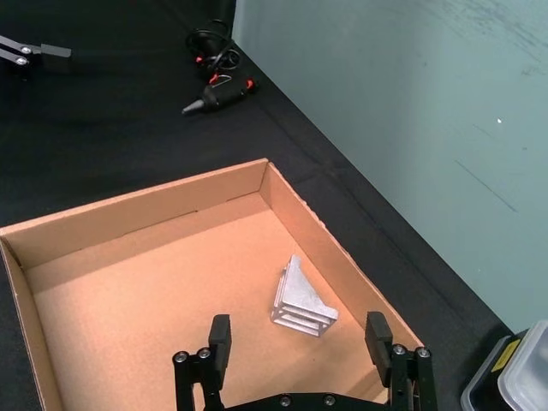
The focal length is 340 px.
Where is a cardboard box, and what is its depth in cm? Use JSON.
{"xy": [122, 278], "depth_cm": 23.8}
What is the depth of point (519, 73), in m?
0.462
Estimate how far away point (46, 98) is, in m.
0.338
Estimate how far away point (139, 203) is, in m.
0.247
